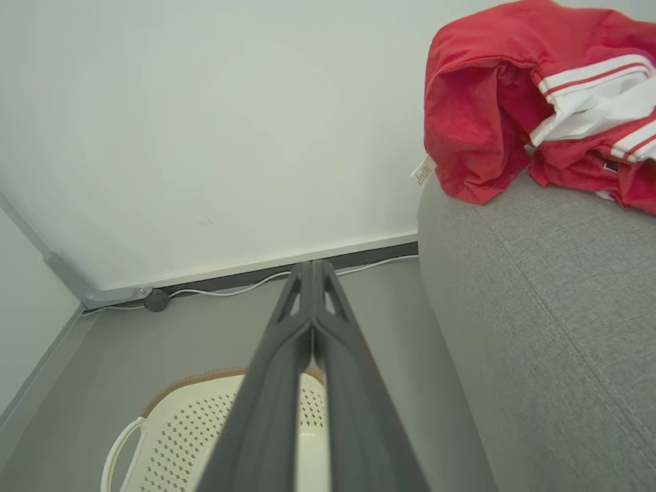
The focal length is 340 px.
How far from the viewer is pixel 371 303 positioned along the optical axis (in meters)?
0.663

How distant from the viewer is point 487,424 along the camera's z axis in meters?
0.315

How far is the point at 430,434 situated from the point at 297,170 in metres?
0.471

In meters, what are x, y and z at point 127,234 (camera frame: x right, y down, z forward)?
(-0.439, -0.025, 0.707)

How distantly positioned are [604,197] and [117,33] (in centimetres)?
64.6

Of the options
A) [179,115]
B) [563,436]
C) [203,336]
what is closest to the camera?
[563,436]

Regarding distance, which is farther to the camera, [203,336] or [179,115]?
[203,336]

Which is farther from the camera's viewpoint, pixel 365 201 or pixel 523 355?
pixel 365 201

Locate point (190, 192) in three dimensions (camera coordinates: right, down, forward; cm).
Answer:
(-27.1, -10.7, 65.2)

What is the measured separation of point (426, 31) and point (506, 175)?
29.8 centimetres

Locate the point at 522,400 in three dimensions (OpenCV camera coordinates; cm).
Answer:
(13.5, 10.7, 24.3)

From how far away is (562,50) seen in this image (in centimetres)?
25.5

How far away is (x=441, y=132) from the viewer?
0.300 metres

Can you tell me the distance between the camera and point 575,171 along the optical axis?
0.929ft

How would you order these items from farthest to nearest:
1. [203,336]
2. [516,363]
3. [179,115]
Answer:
[203,336]
[179,115]
[516,363]

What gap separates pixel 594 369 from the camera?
202 mm

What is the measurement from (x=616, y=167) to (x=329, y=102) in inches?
16.09

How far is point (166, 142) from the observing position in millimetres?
590

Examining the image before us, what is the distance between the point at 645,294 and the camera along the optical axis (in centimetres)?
21.0

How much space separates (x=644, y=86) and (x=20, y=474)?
954mm

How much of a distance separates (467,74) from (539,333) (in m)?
0.197

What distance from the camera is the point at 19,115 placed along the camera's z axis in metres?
0.545

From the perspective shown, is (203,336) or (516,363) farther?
(203,336)
